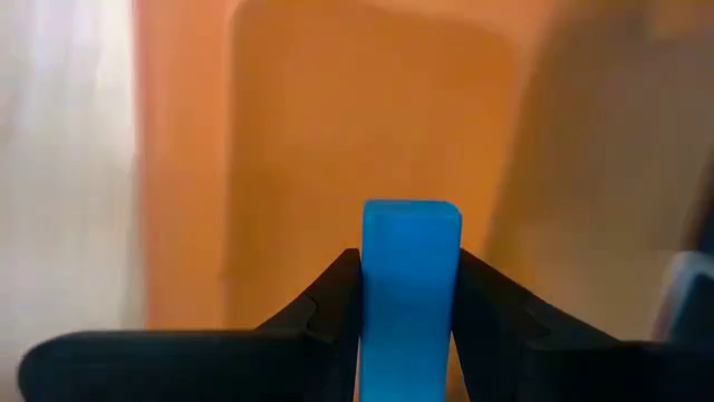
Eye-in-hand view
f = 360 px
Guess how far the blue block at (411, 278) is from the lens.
I'd estimate 8.5 centimetres.
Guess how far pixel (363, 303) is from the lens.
I'd estimate 8.6 centimetres.
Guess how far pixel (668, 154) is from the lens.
I'd estimate 17.1 centimetres.
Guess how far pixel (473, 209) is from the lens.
I'd estimate 14.6 centimetres.
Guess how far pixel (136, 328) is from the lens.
I'd estimate 11.9 centimetres.
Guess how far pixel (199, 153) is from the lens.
I'd estimate 11.2 centimetres.
